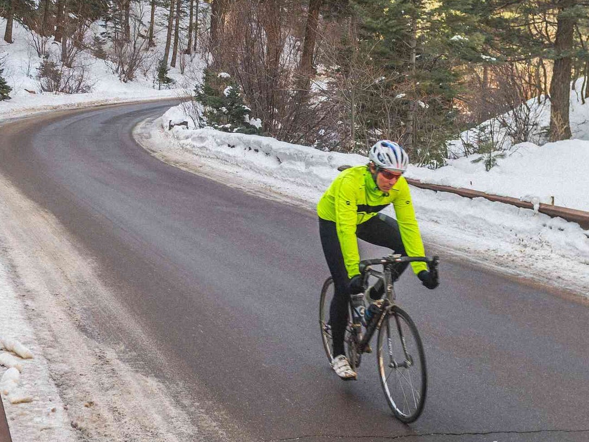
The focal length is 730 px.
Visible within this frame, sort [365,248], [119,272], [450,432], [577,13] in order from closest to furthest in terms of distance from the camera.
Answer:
[450,432] < [119,272] < [365,248] < [577,13]

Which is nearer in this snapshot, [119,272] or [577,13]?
[119,272]

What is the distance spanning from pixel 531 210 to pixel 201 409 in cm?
672

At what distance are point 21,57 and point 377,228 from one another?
46720 millimetres

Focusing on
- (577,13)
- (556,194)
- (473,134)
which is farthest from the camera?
(473,134)

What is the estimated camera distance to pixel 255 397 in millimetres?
5003

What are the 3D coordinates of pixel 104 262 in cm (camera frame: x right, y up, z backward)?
(-210, -47, -826)

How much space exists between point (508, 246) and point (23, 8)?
47.5m

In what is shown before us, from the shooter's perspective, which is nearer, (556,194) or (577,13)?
(556,194)

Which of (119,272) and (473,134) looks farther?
(473,134)

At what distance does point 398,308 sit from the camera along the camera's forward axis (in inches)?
196

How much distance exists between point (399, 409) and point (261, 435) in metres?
0.98

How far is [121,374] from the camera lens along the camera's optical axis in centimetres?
523

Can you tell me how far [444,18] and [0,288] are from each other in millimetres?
14418

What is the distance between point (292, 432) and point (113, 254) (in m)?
4.71

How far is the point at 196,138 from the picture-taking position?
67.3 ft

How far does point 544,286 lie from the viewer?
7.60m

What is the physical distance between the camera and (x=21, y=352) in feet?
17.7

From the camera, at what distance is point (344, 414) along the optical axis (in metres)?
4.83

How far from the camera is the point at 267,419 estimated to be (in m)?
4.68

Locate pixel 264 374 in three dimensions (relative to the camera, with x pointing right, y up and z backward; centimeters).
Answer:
(-22, -114, -539)

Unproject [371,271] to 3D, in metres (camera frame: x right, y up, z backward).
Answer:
(0.57, -0.38, -5.35)

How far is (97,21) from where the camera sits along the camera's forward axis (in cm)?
6542
